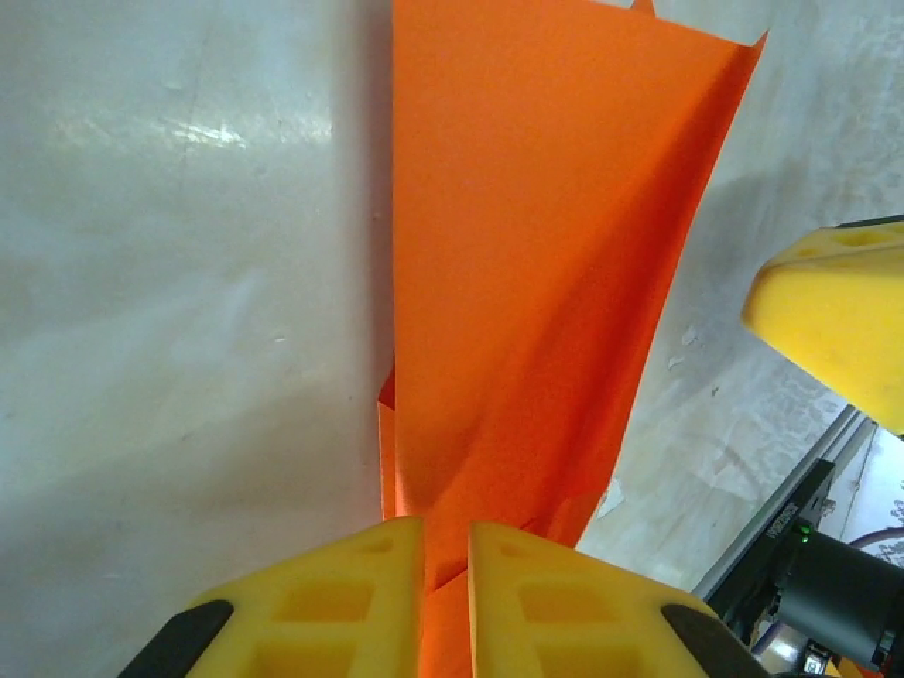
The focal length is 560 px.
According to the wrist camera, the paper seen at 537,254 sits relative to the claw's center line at 3.9 centimetres up.
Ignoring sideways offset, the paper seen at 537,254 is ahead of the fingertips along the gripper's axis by 3.8 centimetres.
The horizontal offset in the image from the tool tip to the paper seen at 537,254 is 1.8 centimetres to the right.
